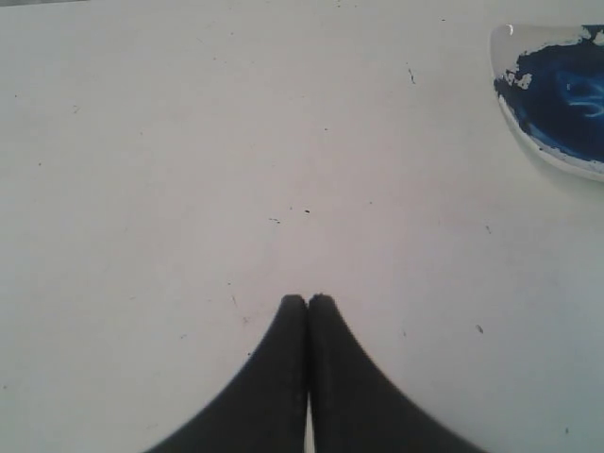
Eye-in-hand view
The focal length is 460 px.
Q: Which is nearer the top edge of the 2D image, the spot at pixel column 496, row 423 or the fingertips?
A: the fingertips
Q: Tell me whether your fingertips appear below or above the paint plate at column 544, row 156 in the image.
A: below
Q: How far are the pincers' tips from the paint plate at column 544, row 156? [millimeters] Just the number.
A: 275
